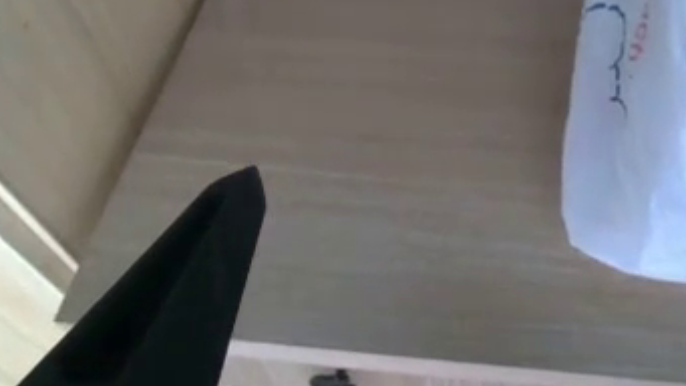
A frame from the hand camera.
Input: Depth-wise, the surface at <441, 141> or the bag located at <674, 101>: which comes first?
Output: The bag located at <674, 101> is closest.
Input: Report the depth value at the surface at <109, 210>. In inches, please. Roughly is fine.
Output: Depth: 19 in.
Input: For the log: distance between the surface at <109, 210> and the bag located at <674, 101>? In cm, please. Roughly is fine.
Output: About 36 cm.
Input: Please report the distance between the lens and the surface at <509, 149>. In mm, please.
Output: The surface at <509, 149> sits about 459 mm away.
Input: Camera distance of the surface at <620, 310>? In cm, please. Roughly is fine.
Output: Roughly 38 cm.
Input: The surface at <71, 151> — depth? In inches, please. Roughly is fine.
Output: It's 19 in away.
